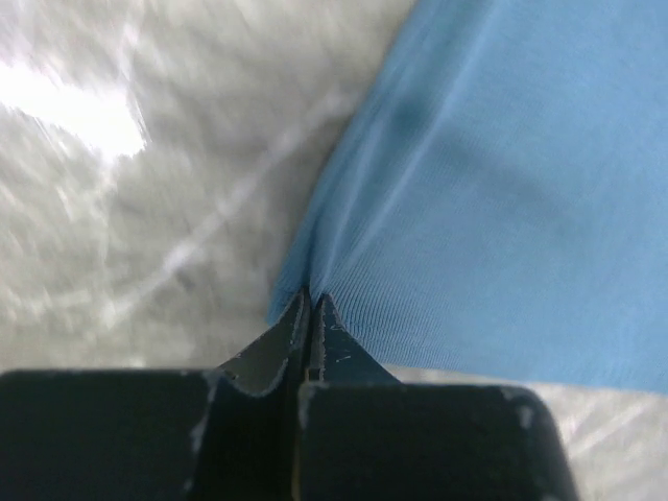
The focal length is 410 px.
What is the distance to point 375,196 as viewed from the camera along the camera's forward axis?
14.8 cm

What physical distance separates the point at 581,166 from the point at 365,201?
9.2 centimetres

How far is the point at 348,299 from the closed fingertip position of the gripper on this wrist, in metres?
0.018

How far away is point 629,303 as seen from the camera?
21.2 cm

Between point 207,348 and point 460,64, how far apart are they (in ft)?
0.448

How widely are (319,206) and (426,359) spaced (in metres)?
0.094

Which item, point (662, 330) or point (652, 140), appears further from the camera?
point (662, 330)

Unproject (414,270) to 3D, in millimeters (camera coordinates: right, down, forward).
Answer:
(34, 7, 167)

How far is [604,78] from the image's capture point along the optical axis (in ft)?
0.486

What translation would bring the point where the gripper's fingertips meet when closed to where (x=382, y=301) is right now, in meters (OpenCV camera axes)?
(0.026, 0.002, 0.019)

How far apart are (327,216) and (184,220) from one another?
0.048 m

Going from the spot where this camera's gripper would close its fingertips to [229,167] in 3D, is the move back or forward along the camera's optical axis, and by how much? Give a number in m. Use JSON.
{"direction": "back", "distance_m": 0.021}

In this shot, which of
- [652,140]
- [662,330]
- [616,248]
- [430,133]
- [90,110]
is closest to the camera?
[90,110]

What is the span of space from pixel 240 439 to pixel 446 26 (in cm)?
13.1

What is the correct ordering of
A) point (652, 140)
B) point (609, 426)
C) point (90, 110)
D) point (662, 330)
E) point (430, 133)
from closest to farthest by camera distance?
point (90, 110) < point (430, 133) < point (652, 140) < point (662, 330) < point (609, 426)

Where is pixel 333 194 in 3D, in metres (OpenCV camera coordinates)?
(0.000, -0.020, 0.143)

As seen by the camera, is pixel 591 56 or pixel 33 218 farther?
pixel 591 56

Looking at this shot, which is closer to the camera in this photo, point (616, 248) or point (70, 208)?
point (70, 208)

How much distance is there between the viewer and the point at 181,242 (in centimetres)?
13.6

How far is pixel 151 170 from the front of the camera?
12.3 cm

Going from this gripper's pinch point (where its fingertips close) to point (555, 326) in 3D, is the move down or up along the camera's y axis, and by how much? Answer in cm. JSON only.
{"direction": "down", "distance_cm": 1.9}

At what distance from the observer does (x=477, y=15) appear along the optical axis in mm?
127

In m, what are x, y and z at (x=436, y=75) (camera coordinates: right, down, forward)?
(0.034, -0.059, 0.134)

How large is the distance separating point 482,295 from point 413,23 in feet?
0.380

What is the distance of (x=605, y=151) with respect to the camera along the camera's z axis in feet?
0.537

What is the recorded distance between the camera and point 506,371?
0.692 feet

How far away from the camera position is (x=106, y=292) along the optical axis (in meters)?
0.137
